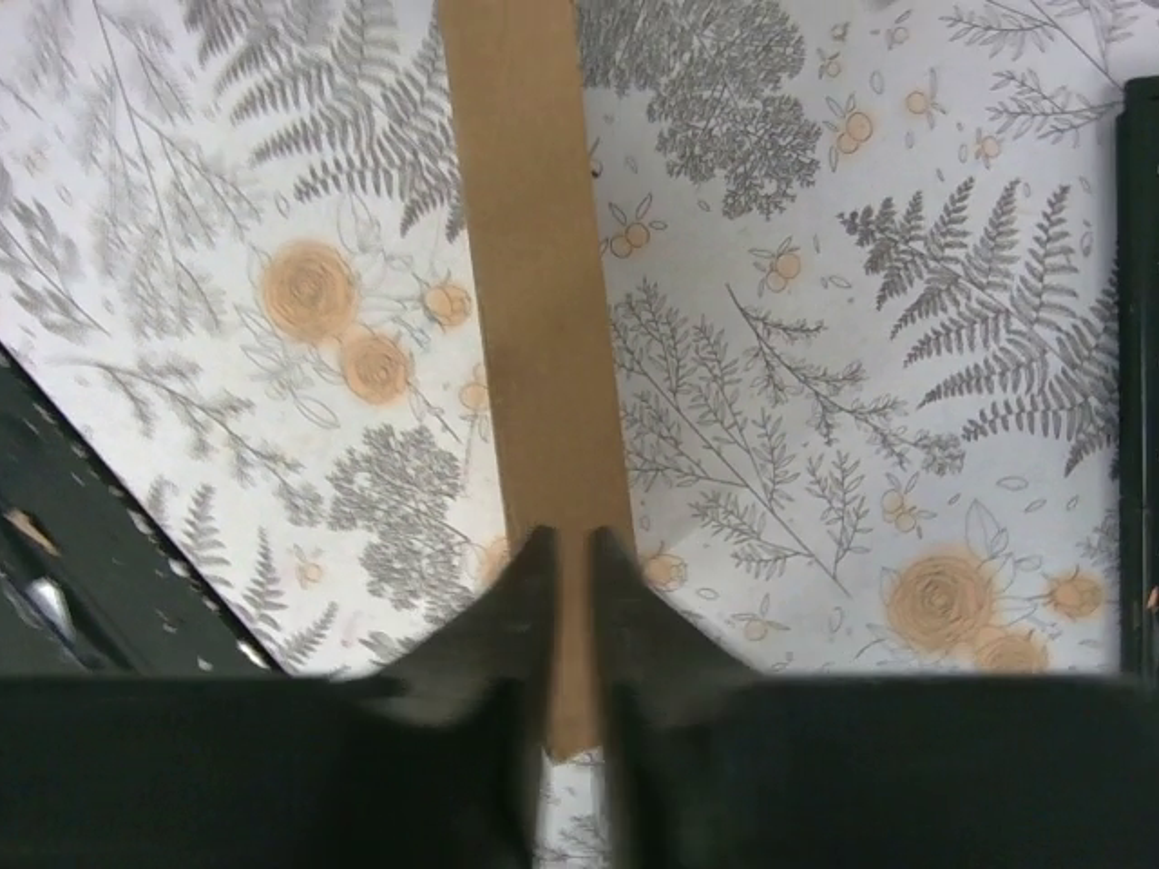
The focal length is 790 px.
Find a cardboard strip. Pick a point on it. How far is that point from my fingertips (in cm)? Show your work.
Where the fingertips would meet: pixel (571, 540), depth ≈ 14.9 cm
Cardboard strip: pixel (513, 46), depth ≈ 17.4 cm
Forward = object depth − fingertip depth = 17.4 − 14.9 = 2.5 cm
Right of the fingertips ≈ -1.3 cm
Down from the fingertips ≈ -10.7 cm
Distance = √(forward² + right² + down²) = √(2.5² + (-1.3)² + (-10.7)²) = 11.1 cm
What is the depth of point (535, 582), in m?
0.109
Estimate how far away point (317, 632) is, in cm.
33.2
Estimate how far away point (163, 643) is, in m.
0.334
